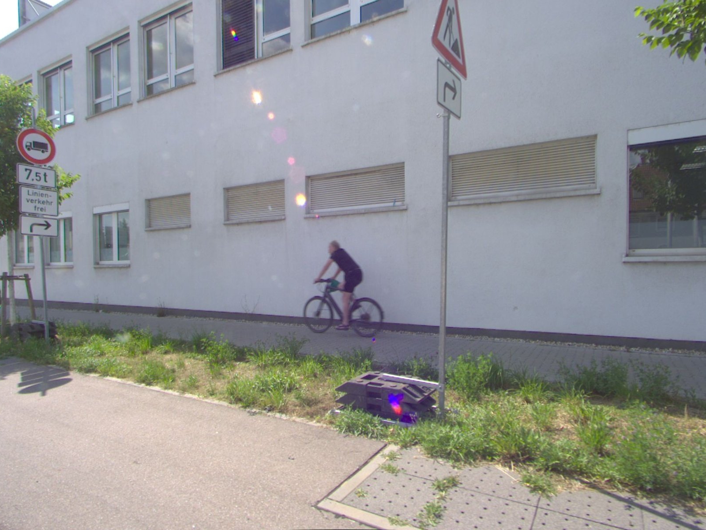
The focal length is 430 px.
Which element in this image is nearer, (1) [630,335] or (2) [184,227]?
(1) [630,335]

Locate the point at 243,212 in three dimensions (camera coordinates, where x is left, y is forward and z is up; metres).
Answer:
(2.75, 10.79, 1.26)

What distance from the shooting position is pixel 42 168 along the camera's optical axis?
24.1 ft

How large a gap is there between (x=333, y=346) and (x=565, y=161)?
189 inches

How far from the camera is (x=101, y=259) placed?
46.1 ft

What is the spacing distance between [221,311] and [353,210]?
175 inches

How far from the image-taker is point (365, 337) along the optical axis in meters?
8.04

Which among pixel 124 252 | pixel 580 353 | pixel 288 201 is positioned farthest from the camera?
pixel 124 252

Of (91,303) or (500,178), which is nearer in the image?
(500,178)

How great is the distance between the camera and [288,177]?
32.5ft

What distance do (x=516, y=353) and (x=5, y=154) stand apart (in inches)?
393

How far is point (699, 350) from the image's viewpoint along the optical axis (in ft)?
20.5

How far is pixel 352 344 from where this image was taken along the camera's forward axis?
23.9 ft

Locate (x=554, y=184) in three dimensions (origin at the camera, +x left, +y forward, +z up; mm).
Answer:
(-3349, 7317, 1282)

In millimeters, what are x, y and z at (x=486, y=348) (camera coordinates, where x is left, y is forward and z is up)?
(-2096, 6885, -1263)

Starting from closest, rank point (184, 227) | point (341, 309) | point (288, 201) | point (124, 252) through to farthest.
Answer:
1. point (341, 309)
2. point (288, 201)
3. point (184, 227)
4. point (124, 252)

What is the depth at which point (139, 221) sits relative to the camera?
1274 centimetres

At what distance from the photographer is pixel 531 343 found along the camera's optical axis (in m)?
7.20

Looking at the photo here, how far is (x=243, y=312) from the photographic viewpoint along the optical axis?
1067 centimetres

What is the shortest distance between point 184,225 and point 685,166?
12.6 m

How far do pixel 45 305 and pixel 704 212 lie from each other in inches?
821

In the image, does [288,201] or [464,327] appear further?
[288,201]

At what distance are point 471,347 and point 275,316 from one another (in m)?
4.87
